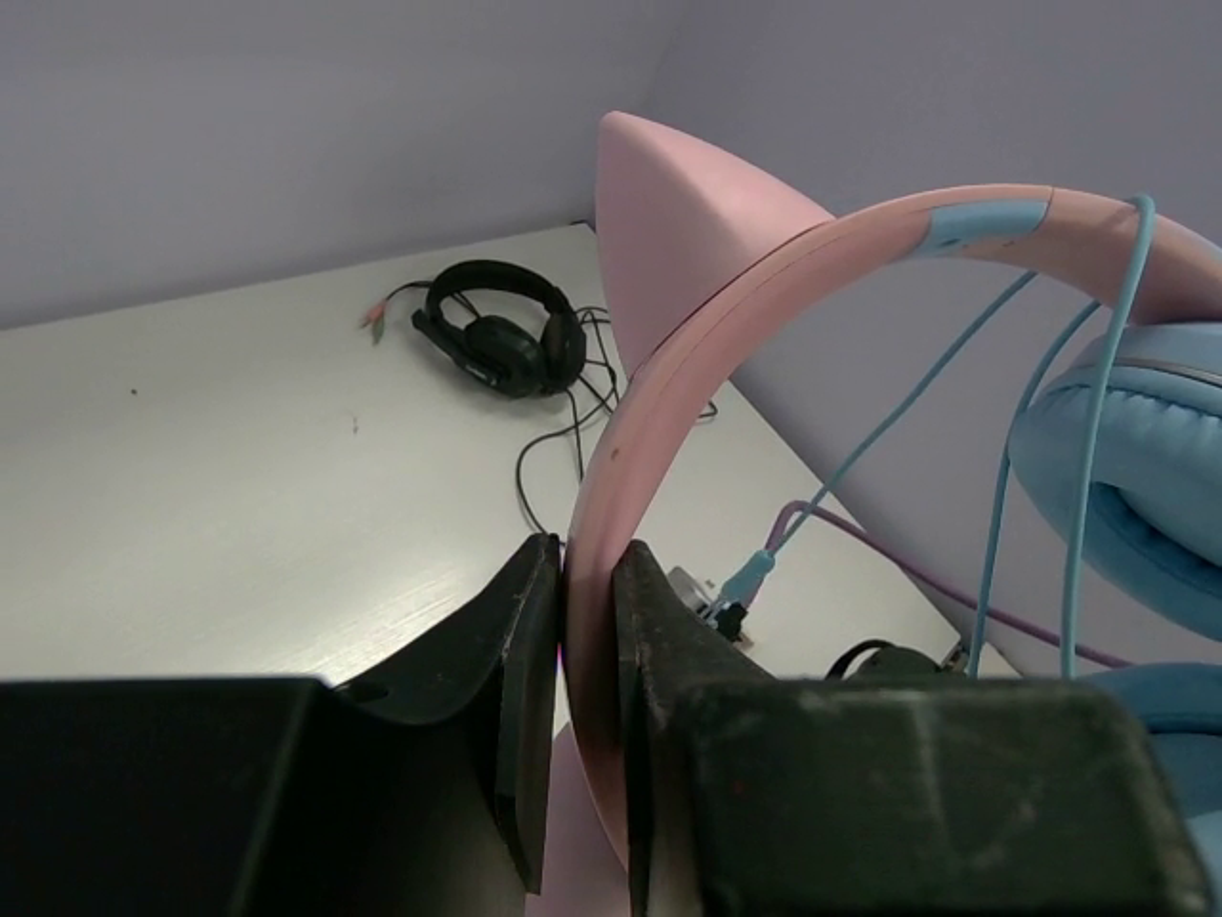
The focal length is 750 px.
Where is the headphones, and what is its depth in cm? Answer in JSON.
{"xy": [493, 352], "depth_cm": 72.1}
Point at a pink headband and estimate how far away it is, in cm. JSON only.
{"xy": [715, 253], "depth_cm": 13.4}
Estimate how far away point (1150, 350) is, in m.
0.145
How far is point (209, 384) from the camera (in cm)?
63.7
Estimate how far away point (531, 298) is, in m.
0.857
